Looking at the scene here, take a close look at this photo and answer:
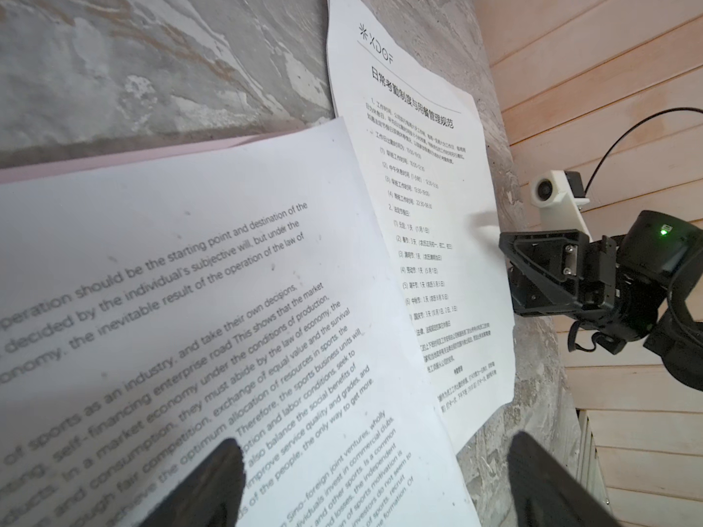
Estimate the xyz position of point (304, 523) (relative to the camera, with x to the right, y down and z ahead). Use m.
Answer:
(-0.018, 0.097, 0.133)

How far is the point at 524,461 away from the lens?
80 mm

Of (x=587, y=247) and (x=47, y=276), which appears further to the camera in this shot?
(x=587, y=247)

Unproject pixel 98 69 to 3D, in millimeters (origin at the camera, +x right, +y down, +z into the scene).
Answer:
(-82, -59, 115)

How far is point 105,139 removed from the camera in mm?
113

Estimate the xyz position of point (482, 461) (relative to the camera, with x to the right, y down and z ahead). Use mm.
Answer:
(105, 147, 256)

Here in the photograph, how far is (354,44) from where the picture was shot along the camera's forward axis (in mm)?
228

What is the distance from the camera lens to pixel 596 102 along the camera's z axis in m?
0.472

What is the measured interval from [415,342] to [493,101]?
0.408m

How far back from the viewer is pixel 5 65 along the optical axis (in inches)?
3.91

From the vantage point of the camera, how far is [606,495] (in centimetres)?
58.1

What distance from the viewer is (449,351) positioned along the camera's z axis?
0.809 ft

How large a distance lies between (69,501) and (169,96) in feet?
0.401

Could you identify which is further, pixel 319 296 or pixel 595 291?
pixel 595 291

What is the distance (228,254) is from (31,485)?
7.6 centimetres

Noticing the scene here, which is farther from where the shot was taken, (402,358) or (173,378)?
(402,358)

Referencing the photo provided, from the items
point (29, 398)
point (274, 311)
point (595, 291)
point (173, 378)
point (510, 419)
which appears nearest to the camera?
point (29, 398)

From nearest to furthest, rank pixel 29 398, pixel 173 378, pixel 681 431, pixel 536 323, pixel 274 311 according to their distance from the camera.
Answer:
pixel 29 398 → pixel 173 378 → pixel 274 311 → pixel 536 323 → pixel 681 431

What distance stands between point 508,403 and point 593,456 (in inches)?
16.37

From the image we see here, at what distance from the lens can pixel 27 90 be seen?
0.102 metres

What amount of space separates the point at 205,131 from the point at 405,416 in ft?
0.555

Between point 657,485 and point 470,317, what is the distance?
0.581 m

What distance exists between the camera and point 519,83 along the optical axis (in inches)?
20.73
